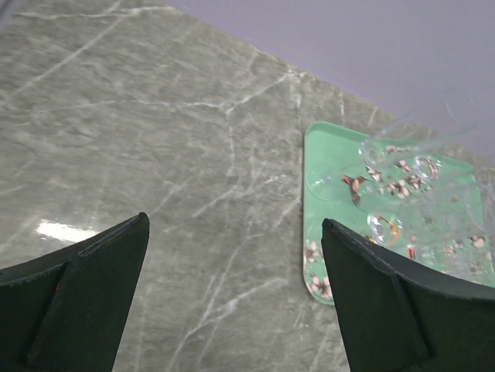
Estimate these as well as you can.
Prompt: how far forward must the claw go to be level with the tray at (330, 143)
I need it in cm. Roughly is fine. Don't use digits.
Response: Thirty-three centimetres

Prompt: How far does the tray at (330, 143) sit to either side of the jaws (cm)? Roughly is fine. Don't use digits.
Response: Right: sixteen centimetres

